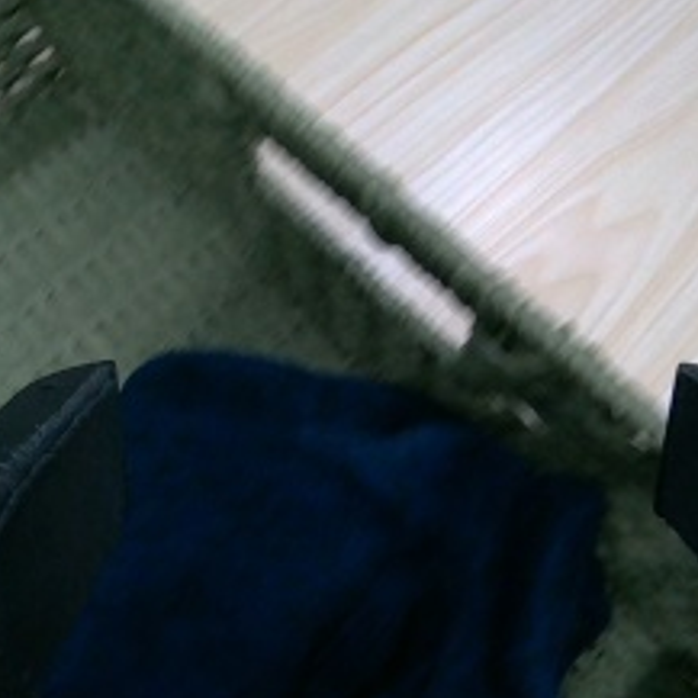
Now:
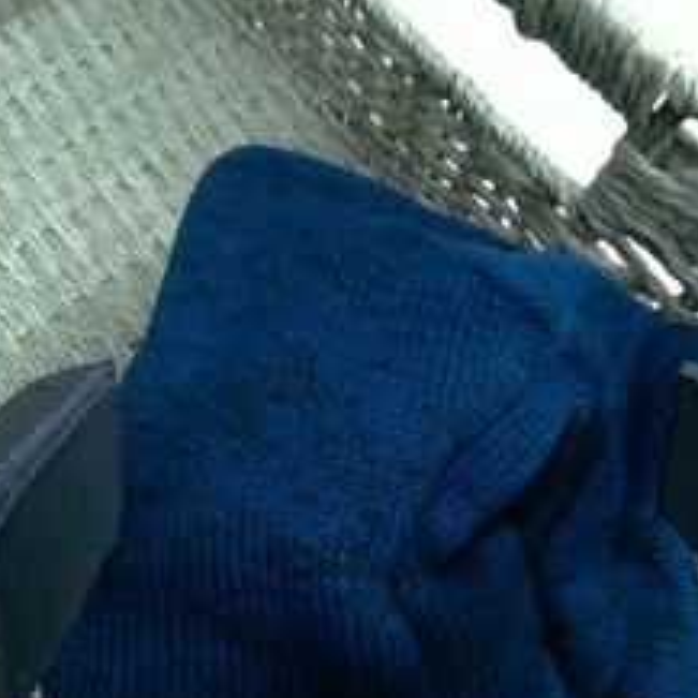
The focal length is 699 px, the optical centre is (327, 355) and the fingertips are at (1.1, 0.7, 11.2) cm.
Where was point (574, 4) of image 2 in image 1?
[413, 226]
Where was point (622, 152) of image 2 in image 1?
[475, 338]
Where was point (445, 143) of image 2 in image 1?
[352, 302]
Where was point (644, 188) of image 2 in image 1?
[495, 366]
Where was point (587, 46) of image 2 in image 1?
[432, 256]
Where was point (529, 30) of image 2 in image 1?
[386, 240]
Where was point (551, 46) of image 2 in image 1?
[406, 248]
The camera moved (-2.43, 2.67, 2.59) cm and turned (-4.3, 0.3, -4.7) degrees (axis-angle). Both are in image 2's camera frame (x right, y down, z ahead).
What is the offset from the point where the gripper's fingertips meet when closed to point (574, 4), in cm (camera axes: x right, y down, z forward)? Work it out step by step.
Match in image 1: (413, 226)
Lens distortion: small
Corrected for the turn = (413, 226) rotated by (4.3, -0.3, 4.7) degrees = (423, 179)
Parallax in y = 179 - 4 = 175 px
Pixels from centre = 179 - 355 = -176 px
Depth = (focal length * move down - pixels from centre * move ahead) / parallax = (699 * 2.67 - (-176) * 2.59) / 175 = (1866.33 - (-455.84)) / 175 = 2322.17 / 175 = 13.3 cm
Right of the camera = (x - centre x) * depth / focal length = (574 - 327) * 13.3 / 699 = 4.7 cm
Down from the camera = (y - centre y) * depth / focal length = (4 - 355) * 13.3 / 699 = -6.7 cm
From the fingertips = (right, down, depth) - fingertips = (4.7, -6.7, 13.3) - (1.1, 0.7, 11.2) = (3.6, -7.4, 2.1) cm
Would the fingertips close on that exact spot? no
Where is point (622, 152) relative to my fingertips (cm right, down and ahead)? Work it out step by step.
Match in image 1: (475, 338)
Lens distortion: small
Corrected for the turn = (475, 338) rotated by (4.3, -0.3, 4.7) degrees = (475, 298)
Parallax in x = 475 - 622 = -147 px
Pixels from centre = 475 - 327 = 148 px
Depth = (focal length * move right - pixels from centre * move ahead) / parallax = (699 * (-2.43) - 148 * 2.59) / (-147) = (-1698.57 - 383.32) / (-147) = -2081.89 / (-147) = 14.2 cm
Right of the camera = (x - centre x) * depth / focal length = (622 - 327) * 14.2 / 699 = 6.0 cm
Down from the camera = (y - centre y) * depth / focal length = (152 - 355) * 14.2 / 699 = -4.1 cm
From the fingertips = (right, down, depth) - fingertips = (6.0, -4.1, 14.2) - (1.1, 0.7, 11.2) = (4.9, -4.8, 3.0) cm
Would the fingertips close on that exact spot? no
